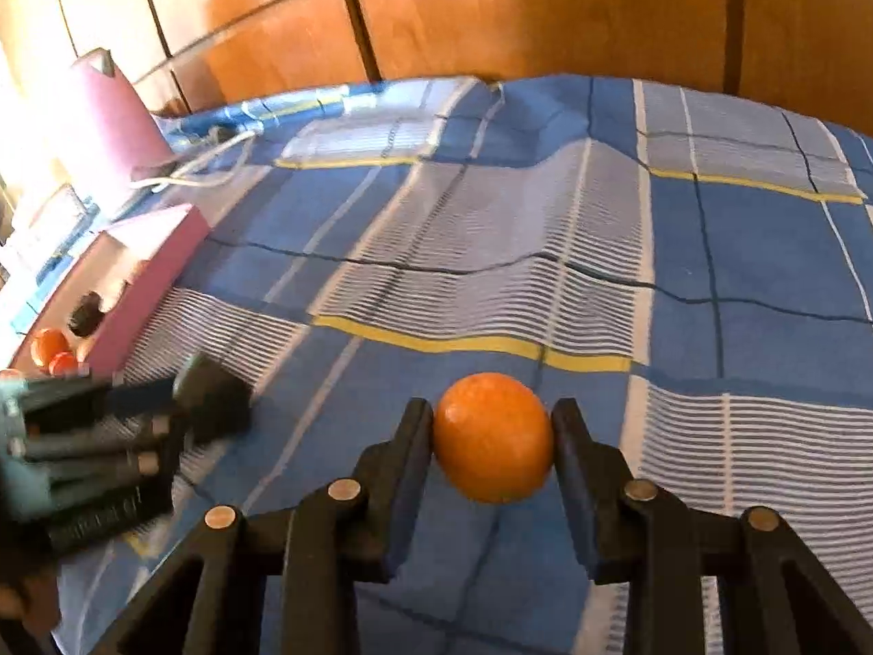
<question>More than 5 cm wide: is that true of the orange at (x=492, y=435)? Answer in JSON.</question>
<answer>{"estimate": false}</answer>
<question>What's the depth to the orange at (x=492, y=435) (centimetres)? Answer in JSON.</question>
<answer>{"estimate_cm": 9.5}</answer>
